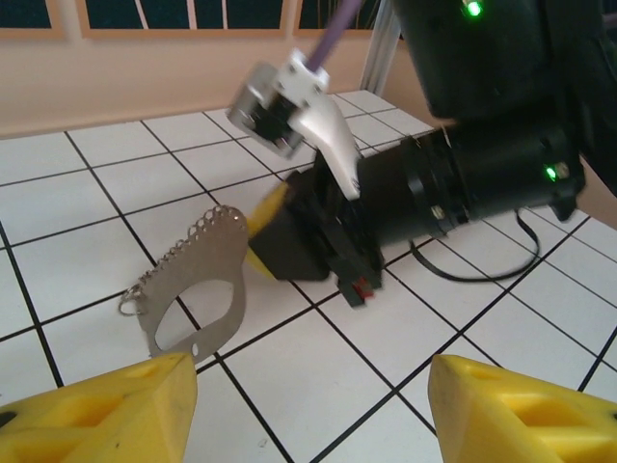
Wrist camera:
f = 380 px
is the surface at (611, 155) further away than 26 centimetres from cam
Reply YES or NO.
NO
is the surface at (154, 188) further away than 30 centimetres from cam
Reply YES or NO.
YES
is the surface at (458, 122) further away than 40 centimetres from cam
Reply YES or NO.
NO
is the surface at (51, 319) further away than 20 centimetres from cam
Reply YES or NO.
YES
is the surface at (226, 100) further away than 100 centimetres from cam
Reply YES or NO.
NO
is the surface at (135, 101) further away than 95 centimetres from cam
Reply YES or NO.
NO
